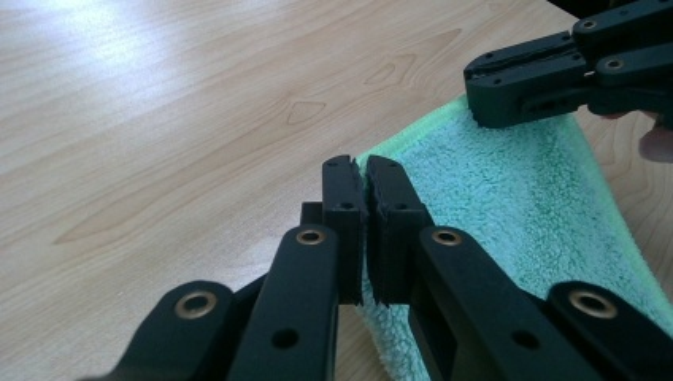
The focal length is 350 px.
Question: Does the spot at pixel (75, 270) fall at a range of less than 300 millimeters from the camera? (Y/N)
Answer: Y

Question: What's the distance between the spot at pixel (365, 181) and the spot at pixel (581, 119)? Give it in millimeters. A rough figure will do.
Answer: 248

Question: Depth reading at the spot at pixel (365, 181)? Give it in millimeters. A rough figure will do.
Answer: 105

Question: From this vantage point, how far off is the spot at pixel (343, 213)? Give it in millimeters. A rough figure will do.
Answer: 83

Question: If you measured from the camera, how much farther would the spot at pixel (581, 119) be than the spot at pixel (557, 199)? Give it in millimeters. A rough figure will do.
Answer: 132

Question: Does the camera see the spot at pixel (146, 167) from a shorter distance than the spot at pixel (267, 308)? (Y/N)
Answer: N

